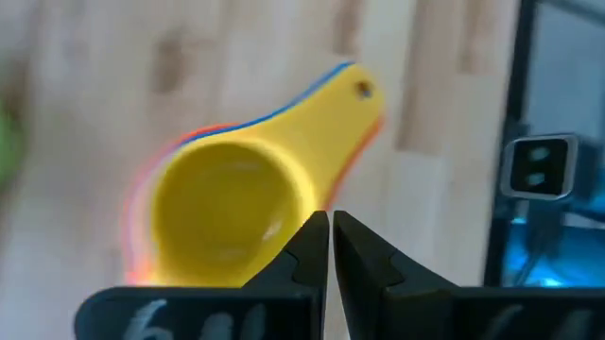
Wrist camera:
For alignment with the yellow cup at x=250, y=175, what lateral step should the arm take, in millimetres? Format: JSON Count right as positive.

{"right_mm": -38}

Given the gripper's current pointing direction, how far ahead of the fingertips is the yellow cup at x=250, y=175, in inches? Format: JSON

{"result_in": 2.1}

